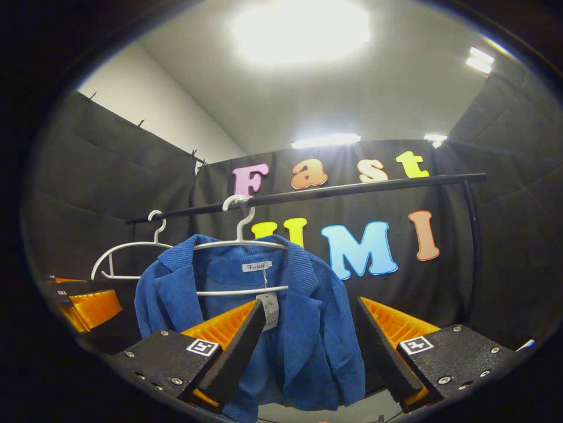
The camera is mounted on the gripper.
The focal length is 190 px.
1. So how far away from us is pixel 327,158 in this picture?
1.150 meters.
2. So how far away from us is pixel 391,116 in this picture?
2.088 meters.
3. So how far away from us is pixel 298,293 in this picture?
0.287 meters.
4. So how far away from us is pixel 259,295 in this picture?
0.301 meters.
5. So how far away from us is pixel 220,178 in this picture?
1.343 meters.
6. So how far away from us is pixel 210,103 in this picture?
2.025 meters.
